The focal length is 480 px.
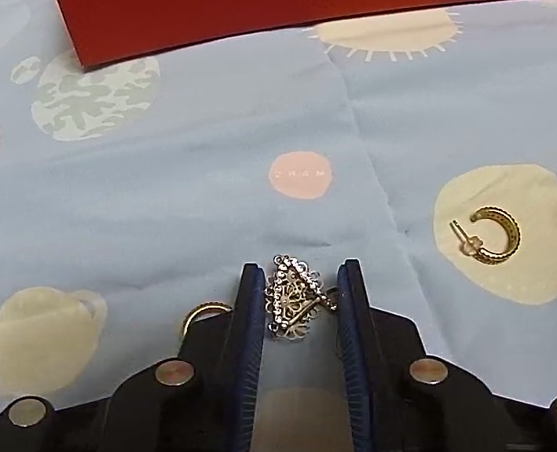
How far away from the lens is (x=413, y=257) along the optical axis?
136mm

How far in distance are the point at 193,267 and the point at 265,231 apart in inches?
0.92

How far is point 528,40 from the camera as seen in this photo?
7.05 inches

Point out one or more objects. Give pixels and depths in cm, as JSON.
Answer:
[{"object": "tablecloth", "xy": [161, 183], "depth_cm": 14.8}, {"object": "filigree earring", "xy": [294, 306], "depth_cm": 12.8}]

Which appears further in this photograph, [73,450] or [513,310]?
[513,310]

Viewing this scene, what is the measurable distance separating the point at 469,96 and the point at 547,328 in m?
0.09

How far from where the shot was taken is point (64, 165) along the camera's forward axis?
0.15m

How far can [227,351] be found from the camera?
9.3 cm

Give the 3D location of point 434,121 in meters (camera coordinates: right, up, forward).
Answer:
(0.054, 0.035, 0.158)

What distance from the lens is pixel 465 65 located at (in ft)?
0.56

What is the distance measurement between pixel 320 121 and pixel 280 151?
0.059 ft

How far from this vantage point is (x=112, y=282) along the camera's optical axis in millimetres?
133

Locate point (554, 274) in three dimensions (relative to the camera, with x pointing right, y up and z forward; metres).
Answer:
(0.083, -0.017, 0.131)

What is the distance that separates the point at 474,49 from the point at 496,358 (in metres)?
0.12

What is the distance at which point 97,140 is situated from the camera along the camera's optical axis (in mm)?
156

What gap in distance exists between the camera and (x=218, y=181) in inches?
5.83

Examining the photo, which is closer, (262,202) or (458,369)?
(458,369)

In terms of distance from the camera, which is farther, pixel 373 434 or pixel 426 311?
pixel 426 311
